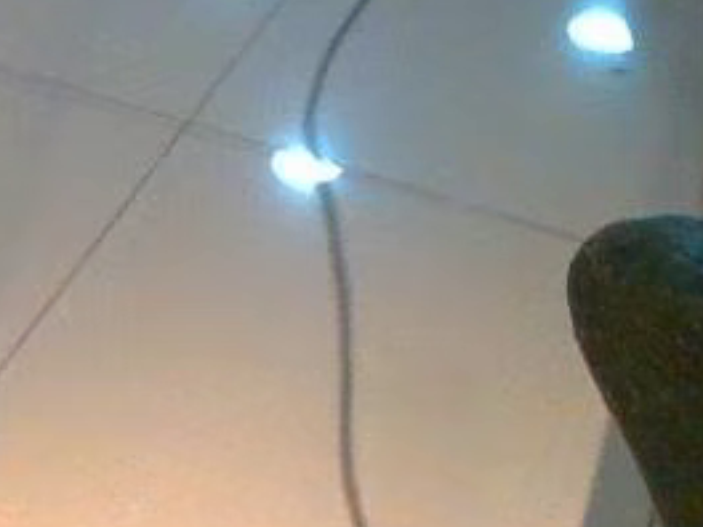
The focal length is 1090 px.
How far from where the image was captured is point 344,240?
110.8cm

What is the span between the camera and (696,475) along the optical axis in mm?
91

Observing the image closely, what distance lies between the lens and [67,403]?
0.936m

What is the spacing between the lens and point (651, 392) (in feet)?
0.318

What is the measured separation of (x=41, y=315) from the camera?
99.6 cm

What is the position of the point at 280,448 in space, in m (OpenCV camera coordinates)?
(-0.062, 0.155, 0.937)

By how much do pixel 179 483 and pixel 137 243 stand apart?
0.270 metres

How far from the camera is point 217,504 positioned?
89.4 centimetres

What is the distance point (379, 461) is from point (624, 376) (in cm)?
85.4

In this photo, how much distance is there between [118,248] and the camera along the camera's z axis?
41.81 inches

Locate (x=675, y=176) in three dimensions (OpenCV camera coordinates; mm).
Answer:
(336, -94, 1219)

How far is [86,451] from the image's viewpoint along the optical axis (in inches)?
35.81

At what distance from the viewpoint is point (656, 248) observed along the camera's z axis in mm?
98

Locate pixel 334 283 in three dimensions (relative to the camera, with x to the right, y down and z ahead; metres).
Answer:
(-0.020, 0.019, 1.066)
